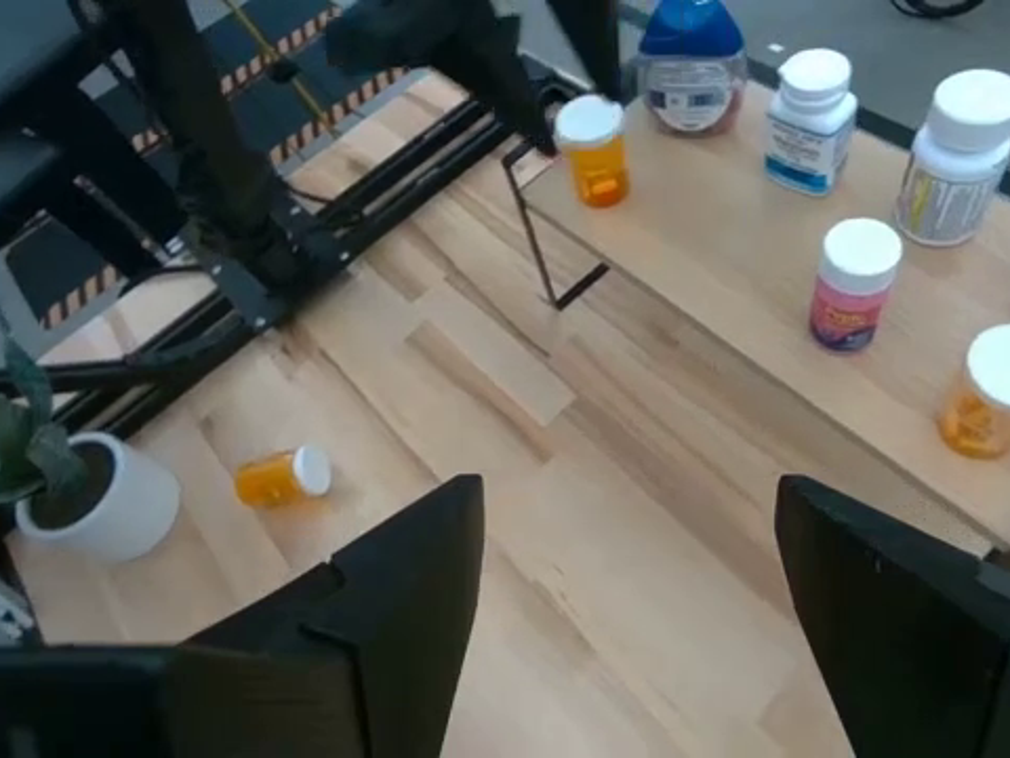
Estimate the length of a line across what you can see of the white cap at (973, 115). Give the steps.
Physical size ≈ 4.5 cm
Edges: (962, 150), (989, 70)
Size in pixels = sqrt((989 - 962)^2 + (150 - 70)^2) = 84 px
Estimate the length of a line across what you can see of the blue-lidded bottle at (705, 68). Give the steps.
Physical size ≈ 7.2 cm
Edges: (640, 68), (745, 68)
Size in pixels = 745 - 640 = 105 px
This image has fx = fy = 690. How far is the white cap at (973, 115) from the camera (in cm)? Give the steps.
Distance = focal length * physical size / size in pixels = 690 * 4.5 / 84 = 37.0 cm
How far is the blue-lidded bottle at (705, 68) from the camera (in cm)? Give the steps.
Distance = focal length * physical size / size in pixels = 690 * 7.2 / 105 = 47.3 cm
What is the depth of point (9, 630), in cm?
58.0
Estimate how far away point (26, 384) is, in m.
0.496
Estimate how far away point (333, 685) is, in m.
0.054
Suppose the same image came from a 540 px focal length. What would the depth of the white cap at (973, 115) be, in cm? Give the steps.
Distance = focal length * physical size / size in pixels = 540 * 4.5 / 84 = 28.9 cm
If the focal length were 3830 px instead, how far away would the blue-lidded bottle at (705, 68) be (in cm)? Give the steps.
Distance = focal length * physical size / size in pixels = 3830 * 7.2 / 105 = 262.6 cm
